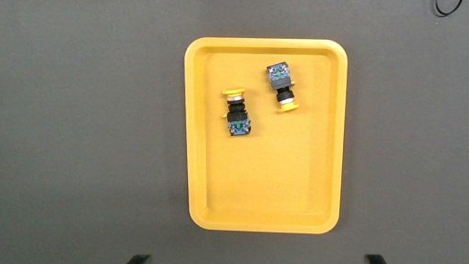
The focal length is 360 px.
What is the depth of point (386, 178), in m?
0.642
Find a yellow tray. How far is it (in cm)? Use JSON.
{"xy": [209, 186], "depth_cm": 66.0}
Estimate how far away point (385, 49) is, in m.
0.599
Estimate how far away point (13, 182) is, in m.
0.683
